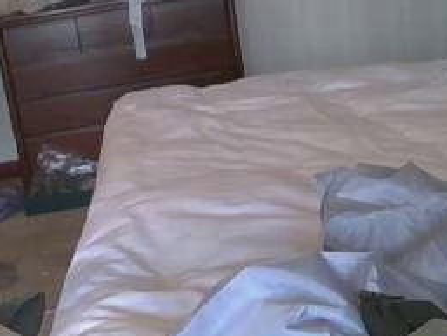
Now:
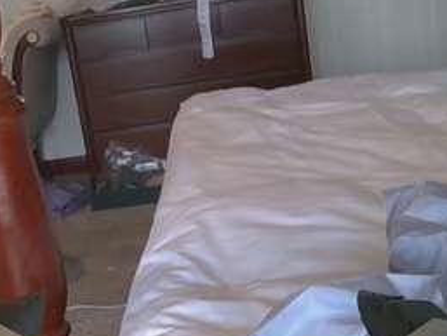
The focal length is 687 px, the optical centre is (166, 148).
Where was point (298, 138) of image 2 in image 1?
[231, 132]
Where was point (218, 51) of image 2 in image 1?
[150, 52]
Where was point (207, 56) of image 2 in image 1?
[140, 57]
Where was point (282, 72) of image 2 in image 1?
[214, 72]
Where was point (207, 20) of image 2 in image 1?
[139, 21]
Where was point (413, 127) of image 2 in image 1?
[343, 119]
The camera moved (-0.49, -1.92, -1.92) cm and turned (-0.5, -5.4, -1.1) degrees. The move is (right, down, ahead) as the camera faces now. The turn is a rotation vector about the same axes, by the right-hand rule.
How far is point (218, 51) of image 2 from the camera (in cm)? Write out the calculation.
Match in image 1: (150, 52)
Lens distortion: small
Without the rotation = (150, 52) rotated by (0.5, 5.4, 1.1) degrees = (217, 46)
Shift in y = 46 - 51 = -5 px, too small to triangulate
Estimated depth ~ 334.4 cm
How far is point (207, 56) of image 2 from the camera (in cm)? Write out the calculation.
Match in image 1: (140, 57)
Lens distortion: small
Without the rotation = (140, 57) rotated by (0.5, 5.4, 1.1) degrees = (207, 51)
Shift in y = 51 - 56 = -5 px, too small to triangulate
Estimated depth ~ 332.3 cm
